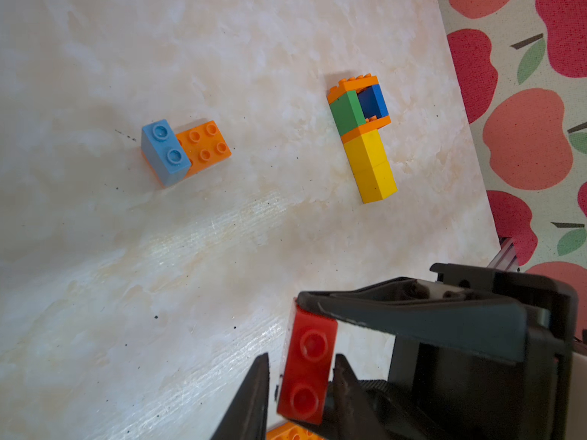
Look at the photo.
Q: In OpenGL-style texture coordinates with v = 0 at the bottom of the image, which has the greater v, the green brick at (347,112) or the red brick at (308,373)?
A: the green brick
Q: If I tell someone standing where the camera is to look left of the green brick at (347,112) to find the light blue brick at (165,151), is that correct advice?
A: yes
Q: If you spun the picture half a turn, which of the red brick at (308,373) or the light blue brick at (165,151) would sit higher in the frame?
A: the red brick
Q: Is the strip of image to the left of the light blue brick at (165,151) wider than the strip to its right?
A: no
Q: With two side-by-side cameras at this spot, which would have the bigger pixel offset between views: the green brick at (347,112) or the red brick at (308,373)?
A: the red brick
